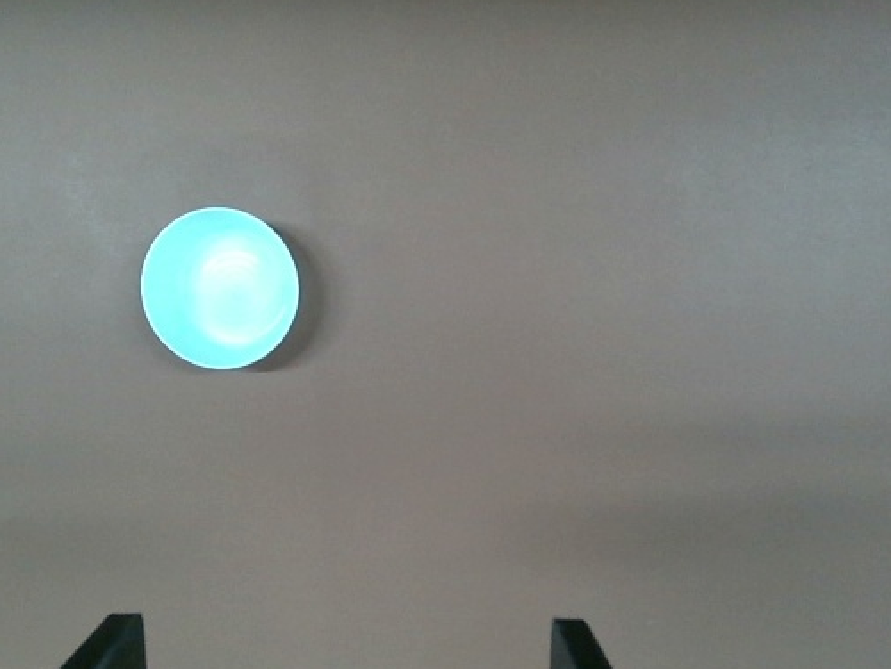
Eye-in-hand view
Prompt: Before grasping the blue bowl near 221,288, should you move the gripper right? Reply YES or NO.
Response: NO

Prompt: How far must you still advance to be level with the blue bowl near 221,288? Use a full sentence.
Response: Depth-wise, along the approach, the blue bowl near 221,288 lies in front of the fingers by 399 millimetres.

